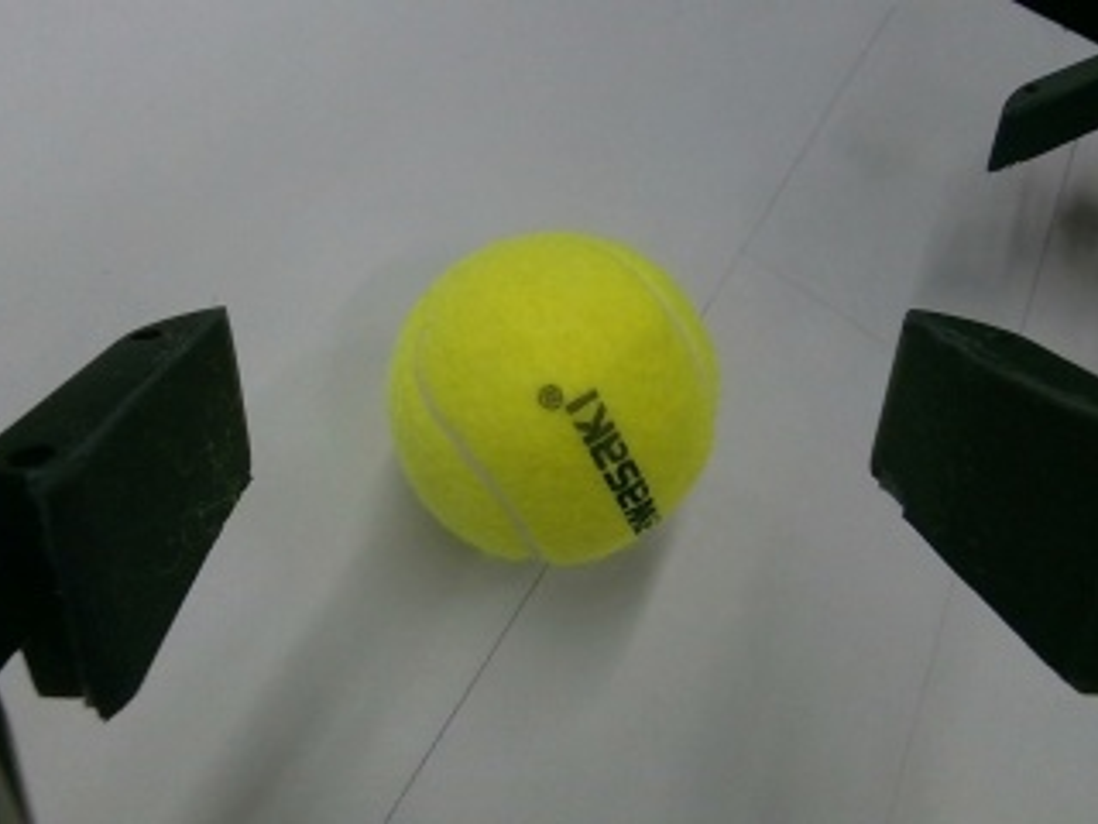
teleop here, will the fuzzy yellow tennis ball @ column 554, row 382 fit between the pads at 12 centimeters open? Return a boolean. true
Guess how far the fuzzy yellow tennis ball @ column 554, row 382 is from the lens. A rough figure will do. 12 centimeters
